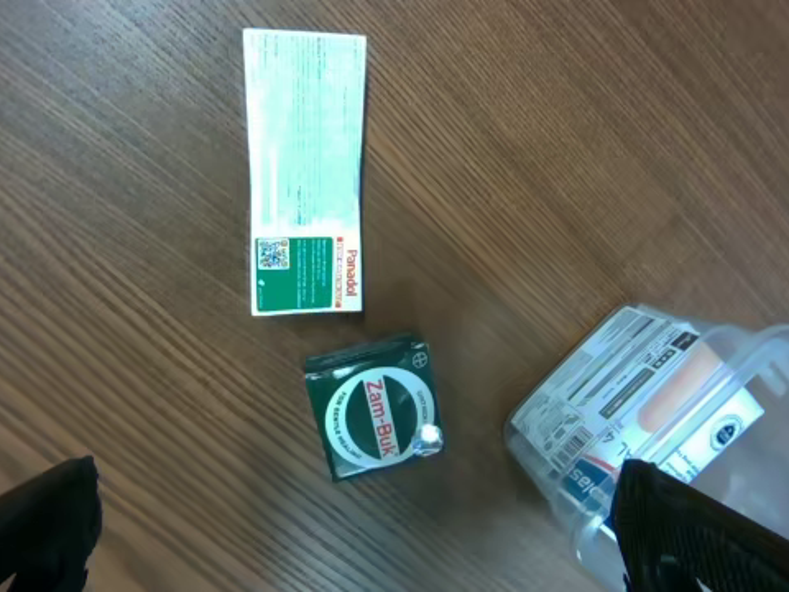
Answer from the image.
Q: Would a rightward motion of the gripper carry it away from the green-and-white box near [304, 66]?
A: yes
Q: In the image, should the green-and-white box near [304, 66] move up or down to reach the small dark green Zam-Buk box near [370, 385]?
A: down
